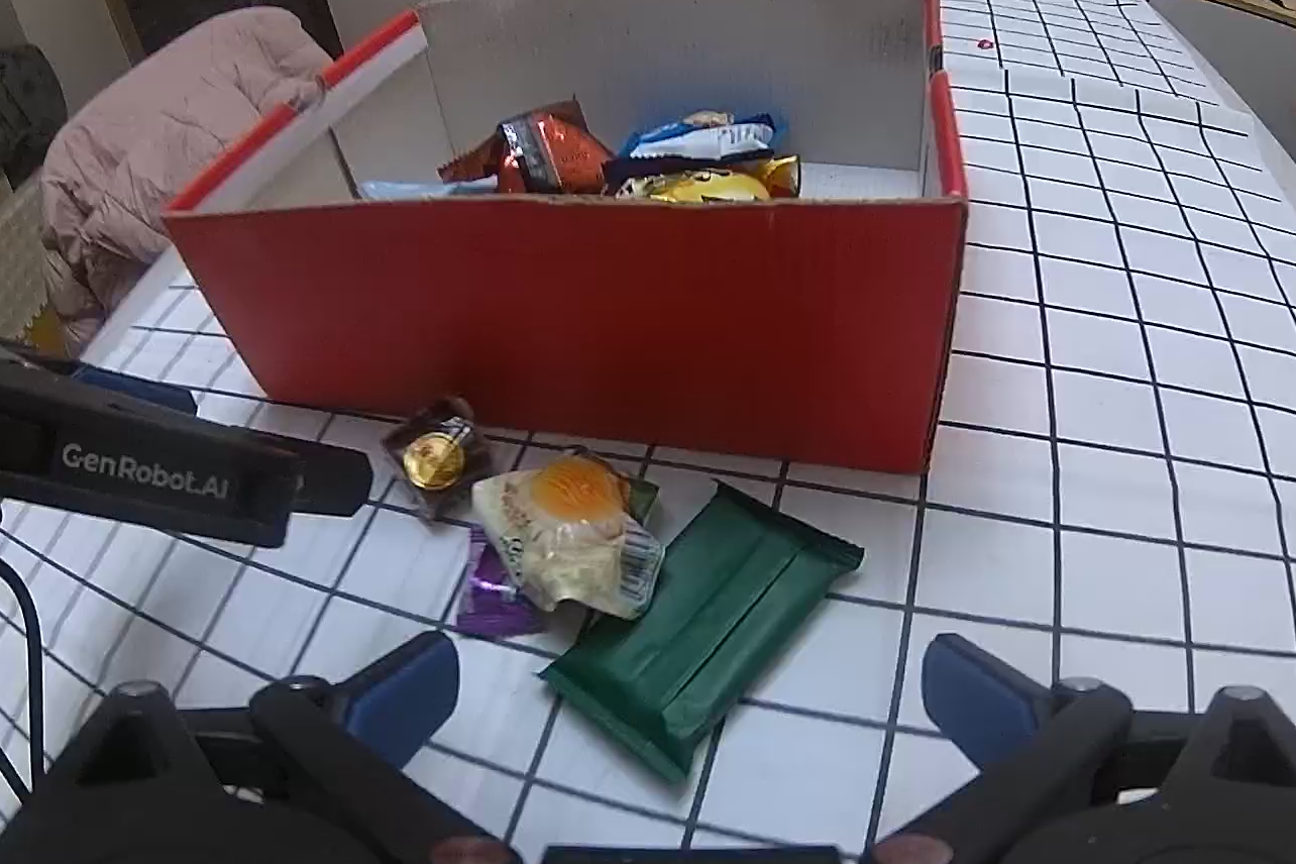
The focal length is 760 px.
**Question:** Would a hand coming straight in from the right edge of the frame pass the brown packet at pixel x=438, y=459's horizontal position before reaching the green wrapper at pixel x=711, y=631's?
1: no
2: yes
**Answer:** 1: no

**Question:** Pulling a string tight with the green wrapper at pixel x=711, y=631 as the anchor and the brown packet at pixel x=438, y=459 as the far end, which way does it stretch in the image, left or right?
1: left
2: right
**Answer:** 1: left

